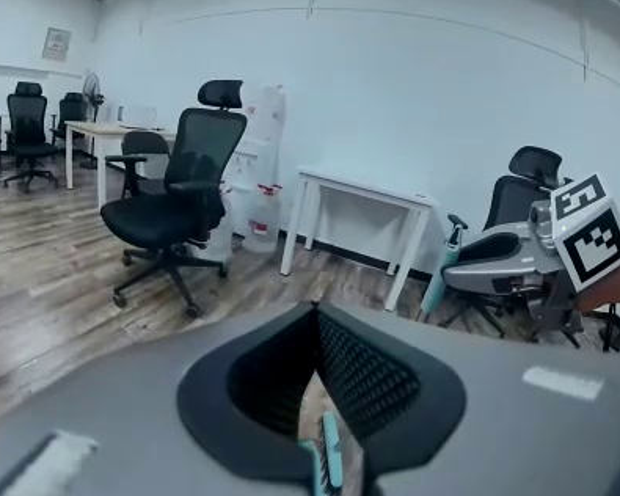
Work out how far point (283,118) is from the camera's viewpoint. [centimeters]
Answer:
181 centimetres.
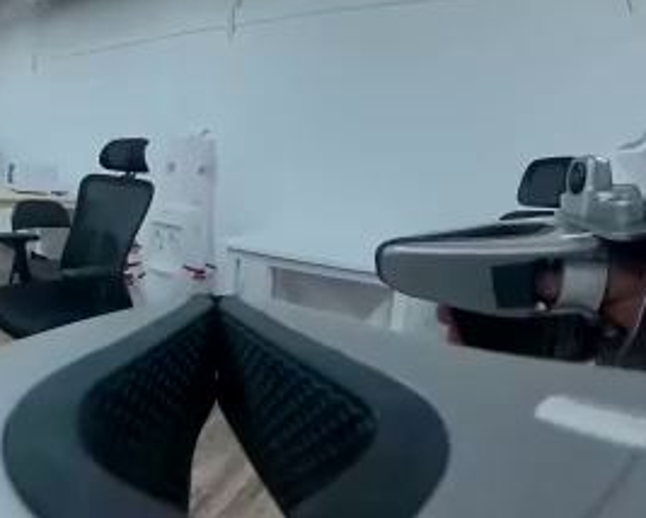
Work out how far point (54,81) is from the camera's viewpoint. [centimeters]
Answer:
258 centimetres.
